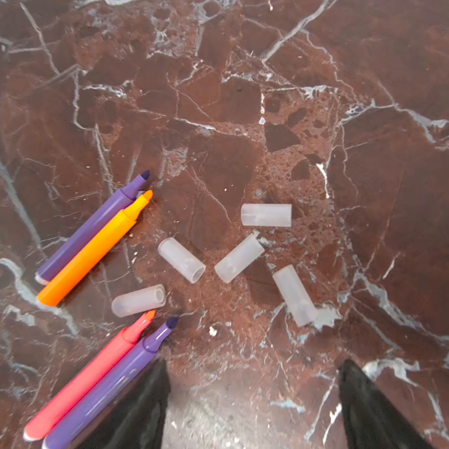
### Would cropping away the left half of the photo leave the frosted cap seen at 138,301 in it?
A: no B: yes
A

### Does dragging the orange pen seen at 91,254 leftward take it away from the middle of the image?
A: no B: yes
B

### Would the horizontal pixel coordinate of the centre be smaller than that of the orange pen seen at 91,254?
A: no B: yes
A

